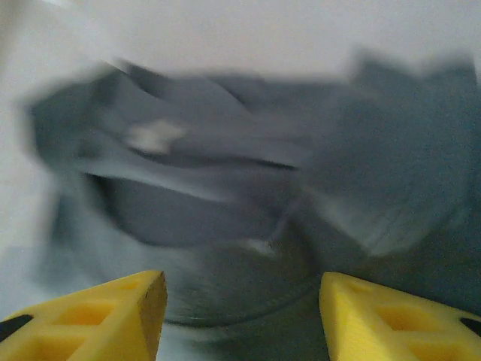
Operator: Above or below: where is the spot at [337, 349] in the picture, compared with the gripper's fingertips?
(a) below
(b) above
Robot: (a) below
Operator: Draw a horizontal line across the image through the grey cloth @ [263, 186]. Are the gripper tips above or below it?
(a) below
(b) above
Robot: (a) below
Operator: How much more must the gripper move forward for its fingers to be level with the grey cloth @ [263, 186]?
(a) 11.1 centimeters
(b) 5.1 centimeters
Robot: (b) 5.1 centimeters
